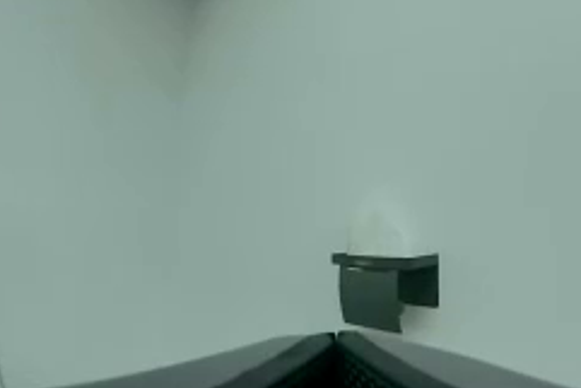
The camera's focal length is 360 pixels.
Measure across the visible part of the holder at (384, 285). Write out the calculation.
Actual span ≈ 20.3 cm
Edge pixels: (338, 292), (437, 292)
Span in the image = 437 − 338 = 99 px
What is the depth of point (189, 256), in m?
1.373
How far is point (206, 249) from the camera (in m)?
1.290
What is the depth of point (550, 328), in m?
0.552
